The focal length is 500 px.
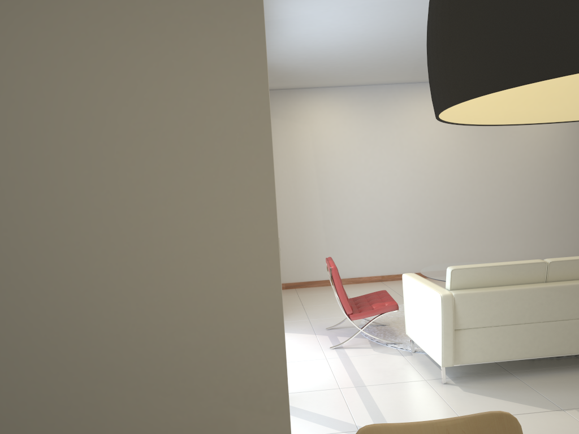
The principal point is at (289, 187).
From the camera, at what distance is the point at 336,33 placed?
5.24m

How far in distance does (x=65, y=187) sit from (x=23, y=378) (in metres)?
0.80

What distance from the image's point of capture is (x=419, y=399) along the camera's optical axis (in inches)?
145

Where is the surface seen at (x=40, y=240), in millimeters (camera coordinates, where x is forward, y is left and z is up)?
(2068, 1029, -219)

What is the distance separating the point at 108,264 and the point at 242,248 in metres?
0.56

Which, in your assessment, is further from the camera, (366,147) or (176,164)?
(366,147)

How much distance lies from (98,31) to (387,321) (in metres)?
4.67

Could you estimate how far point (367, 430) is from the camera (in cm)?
147

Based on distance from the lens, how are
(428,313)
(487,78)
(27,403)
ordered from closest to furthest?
(487,78) → (27,403) → (428,313)

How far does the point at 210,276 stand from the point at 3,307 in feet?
2.79

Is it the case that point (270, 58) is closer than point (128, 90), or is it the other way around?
point (128, 90)

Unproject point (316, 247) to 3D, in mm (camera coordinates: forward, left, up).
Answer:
(8018, -430, -958)

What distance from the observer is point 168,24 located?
2114 mm

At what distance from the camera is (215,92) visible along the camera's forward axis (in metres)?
2.13

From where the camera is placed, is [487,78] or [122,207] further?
[122,207]

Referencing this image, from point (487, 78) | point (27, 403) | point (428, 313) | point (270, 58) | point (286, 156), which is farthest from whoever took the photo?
point (286, 156)

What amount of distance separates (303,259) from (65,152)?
6.17m

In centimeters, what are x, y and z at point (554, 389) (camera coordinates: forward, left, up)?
(369, -196, -149)

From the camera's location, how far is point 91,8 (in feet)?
6.85

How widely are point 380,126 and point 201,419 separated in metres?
6.58

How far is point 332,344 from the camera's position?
5.07 m

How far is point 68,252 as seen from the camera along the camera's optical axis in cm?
208

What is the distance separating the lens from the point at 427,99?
26.8 feet
